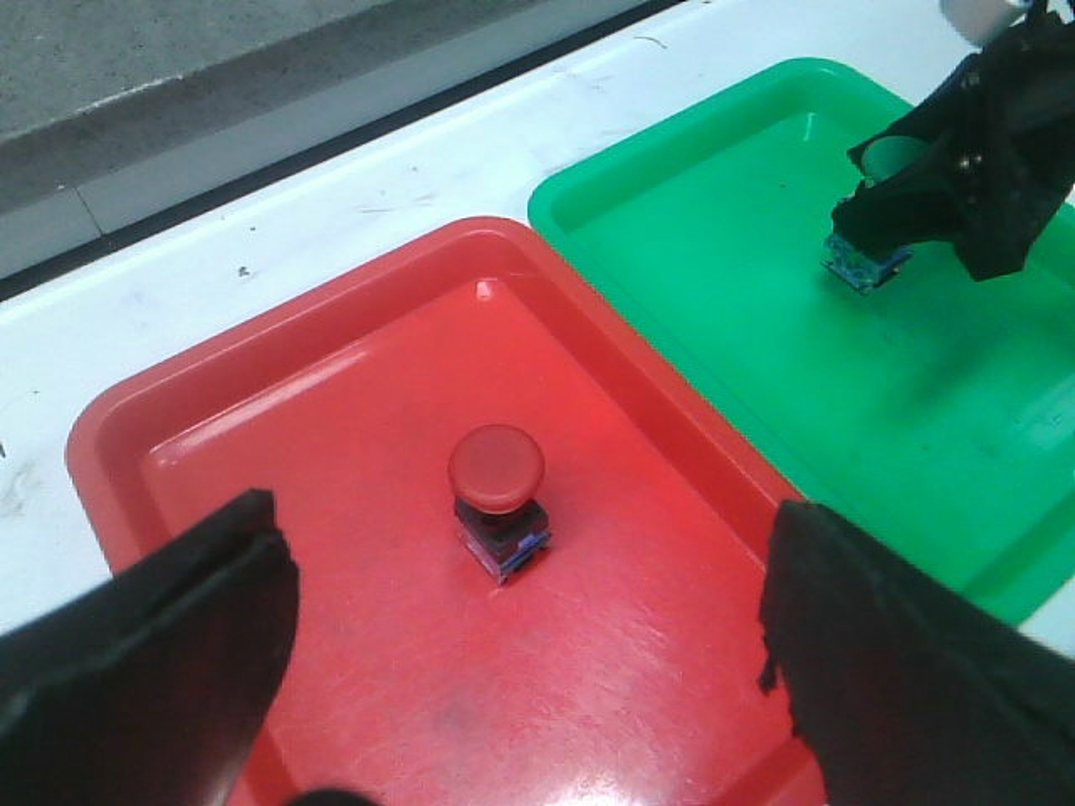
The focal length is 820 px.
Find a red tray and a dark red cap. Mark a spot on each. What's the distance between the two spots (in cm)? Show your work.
Red tray: at (592, 680), depth ≈ 34.5 cm
Dark red cap: at (498, 462), depth ≈ 31.8 cm
Difference across the image ≈ 10.1 cm
Depth difference = 34.5 - 31.8 = 2.7 cm
Distance = sqrt(difference across the image^2 + depth difference^2) = sqrt(10.1^2 + 2.7^2) = 10.5 cm
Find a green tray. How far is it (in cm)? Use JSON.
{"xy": [912, 403], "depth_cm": 42.5}
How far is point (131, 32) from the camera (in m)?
0.473
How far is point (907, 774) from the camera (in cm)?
8.0
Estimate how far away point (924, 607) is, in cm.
7.9
